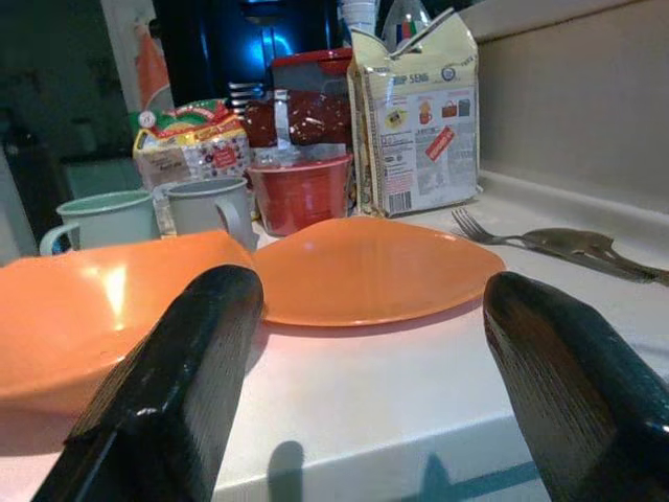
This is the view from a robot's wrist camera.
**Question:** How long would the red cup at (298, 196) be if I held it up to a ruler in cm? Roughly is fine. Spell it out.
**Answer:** Ten centimetres

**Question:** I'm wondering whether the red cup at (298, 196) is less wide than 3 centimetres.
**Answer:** Nope

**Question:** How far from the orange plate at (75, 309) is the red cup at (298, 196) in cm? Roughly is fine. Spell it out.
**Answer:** Twenty-four centimetres

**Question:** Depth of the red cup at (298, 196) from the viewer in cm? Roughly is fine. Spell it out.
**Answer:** Forty-six centimetres

